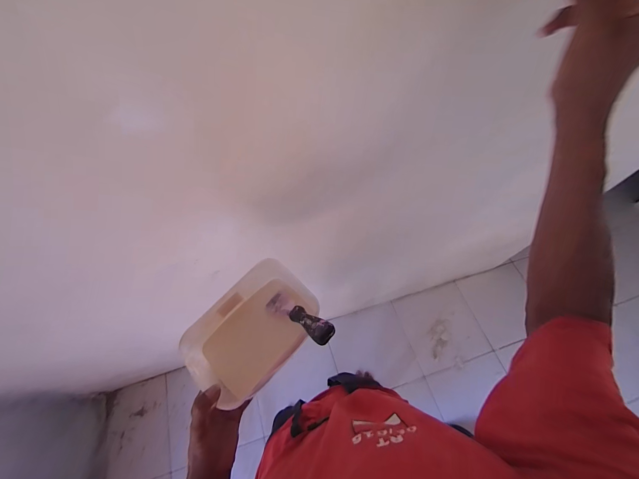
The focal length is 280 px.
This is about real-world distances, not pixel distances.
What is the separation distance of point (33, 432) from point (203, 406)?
1.12m

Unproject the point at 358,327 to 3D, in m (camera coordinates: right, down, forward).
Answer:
(0.204, 0.459, 1.471)

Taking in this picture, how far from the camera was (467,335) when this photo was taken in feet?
4.81

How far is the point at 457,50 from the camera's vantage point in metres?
0.85

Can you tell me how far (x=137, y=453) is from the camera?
4.118ft

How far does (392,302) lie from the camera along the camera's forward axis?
1.53 meters

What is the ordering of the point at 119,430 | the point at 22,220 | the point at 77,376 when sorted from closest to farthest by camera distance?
the point at 22,220, the point at 77,376, the point at 119,430

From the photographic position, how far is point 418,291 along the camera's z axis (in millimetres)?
1539

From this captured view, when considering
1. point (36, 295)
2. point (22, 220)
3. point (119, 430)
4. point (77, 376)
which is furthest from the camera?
point (119, 430)

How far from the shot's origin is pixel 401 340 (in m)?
1.46

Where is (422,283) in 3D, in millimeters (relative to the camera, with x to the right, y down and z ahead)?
(531, 228, 1449)

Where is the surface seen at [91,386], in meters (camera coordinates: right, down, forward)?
(-0.939, 0.607, 1.161)

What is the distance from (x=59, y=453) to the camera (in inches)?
40.43

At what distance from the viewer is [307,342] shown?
1.41 metres

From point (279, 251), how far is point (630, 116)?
1353 mm

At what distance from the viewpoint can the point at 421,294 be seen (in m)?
1.56

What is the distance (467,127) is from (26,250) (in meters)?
1.38

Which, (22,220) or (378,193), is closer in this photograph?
(22,220)

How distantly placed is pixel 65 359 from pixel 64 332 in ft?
0.40

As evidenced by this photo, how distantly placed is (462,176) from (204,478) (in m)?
1.08

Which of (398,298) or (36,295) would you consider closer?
(36,295)

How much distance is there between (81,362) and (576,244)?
1496 millimetres
